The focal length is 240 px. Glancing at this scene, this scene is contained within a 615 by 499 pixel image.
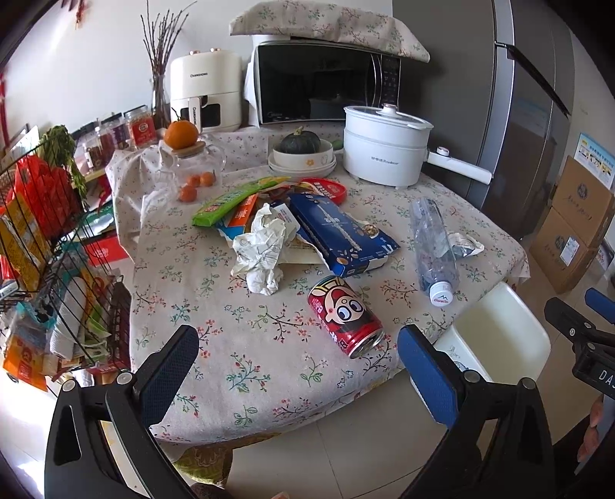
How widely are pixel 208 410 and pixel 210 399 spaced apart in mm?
13

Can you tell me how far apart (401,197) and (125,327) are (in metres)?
0.718

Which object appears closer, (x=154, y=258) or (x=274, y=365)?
(x=274, y=365)

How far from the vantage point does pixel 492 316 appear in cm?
39.5

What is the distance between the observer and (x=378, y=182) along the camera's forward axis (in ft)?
1.737

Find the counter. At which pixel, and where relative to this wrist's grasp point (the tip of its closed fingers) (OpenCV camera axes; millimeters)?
(246,346), offset (-62, 65, 122)

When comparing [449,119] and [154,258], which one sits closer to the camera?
[154,258]

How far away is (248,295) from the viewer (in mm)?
306

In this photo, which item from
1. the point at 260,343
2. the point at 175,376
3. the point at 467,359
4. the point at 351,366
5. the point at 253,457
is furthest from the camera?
the point at 253,457

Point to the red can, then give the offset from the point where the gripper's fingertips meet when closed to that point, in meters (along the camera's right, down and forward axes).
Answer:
[345, 316], offset (0.045, 0.022, 0.098)

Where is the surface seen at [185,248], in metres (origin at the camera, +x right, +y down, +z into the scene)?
(-0.201, -0.019, 0.377)

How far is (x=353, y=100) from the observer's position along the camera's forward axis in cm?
59.8

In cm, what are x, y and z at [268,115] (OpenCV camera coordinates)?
(-8.9, -39.6, 56.0)

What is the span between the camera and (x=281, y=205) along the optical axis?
0.347m

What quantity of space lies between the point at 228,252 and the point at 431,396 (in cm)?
34.9

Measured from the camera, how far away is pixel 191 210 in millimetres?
469

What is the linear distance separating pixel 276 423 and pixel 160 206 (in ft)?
1.695

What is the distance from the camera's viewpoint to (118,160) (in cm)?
53.0

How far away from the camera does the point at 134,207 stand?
61.6cm
